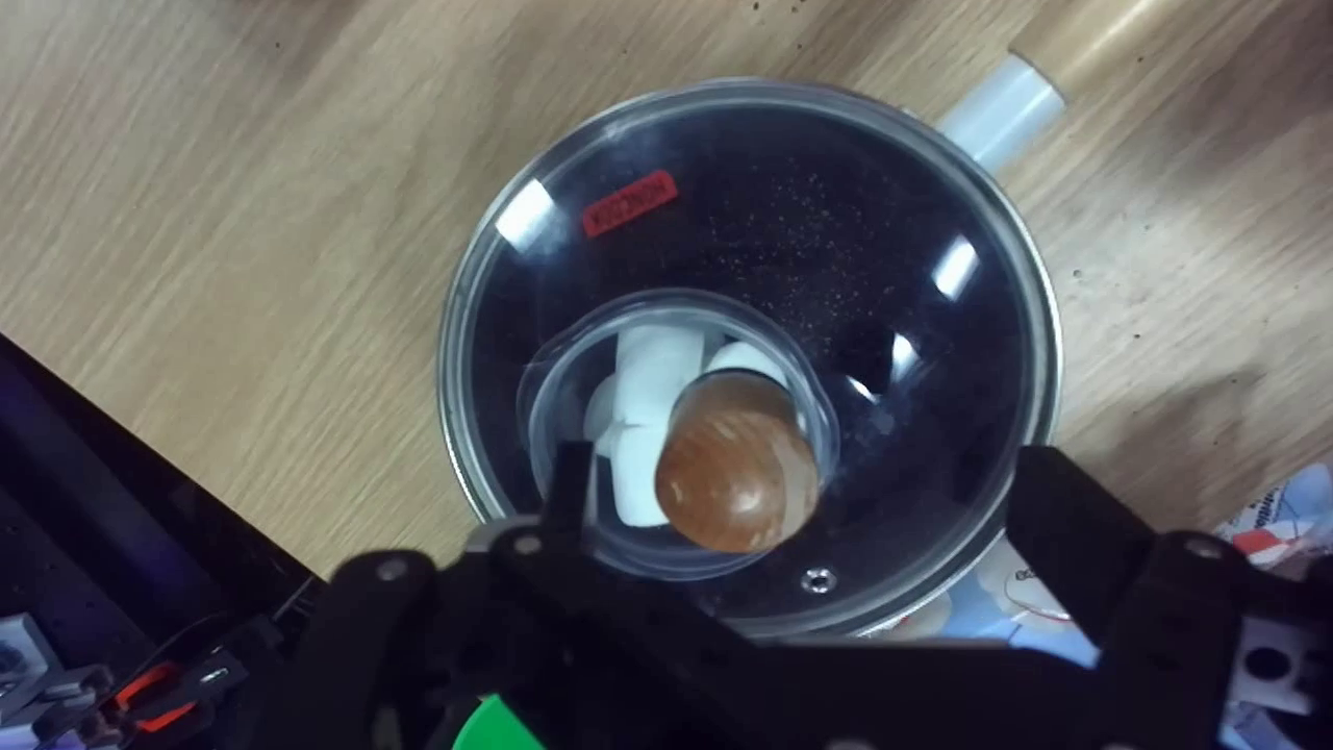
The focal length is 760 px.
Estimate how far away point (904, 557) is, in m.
0.206
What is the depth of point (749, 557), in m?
0.217
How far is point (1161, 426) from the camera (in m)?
0.279
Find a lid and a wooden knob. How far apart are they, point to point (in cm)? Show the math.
Lid: pixel (761, 206), depth ≈ 18.7 cm
Wooden knob: pixel (737, 472), depth ≈ 15.0 cm
Gap across the image ≈ 6.1 cm
Depth gap = 18.7 − 15.0 = 3.7 cm
Straight-line distance = √(gap across the image² + depth gap²) = √(6.1² + 3.7²) = 7.1 cm
